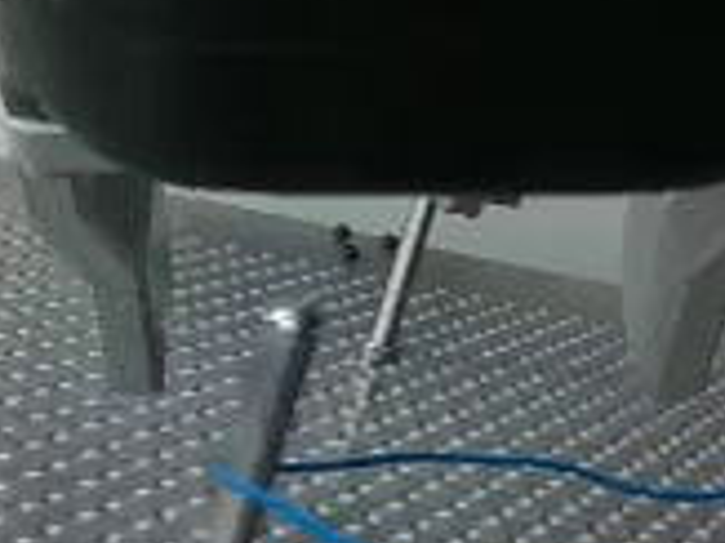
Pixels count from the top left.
### In this image, is the surface at x=451, y=433 over 0.9 m away from the camera?
[A] Yes
[B] No
B

### Say the depth of the surface at x=415, y=327.
[A] 0.69 m
[B] 0.33 m
A

### The surface at x=229, y=398 is how far from the surface at x=11, y=313?
[A] 0.10 m
[B] 0.15 m
[C] 0.07 m
A

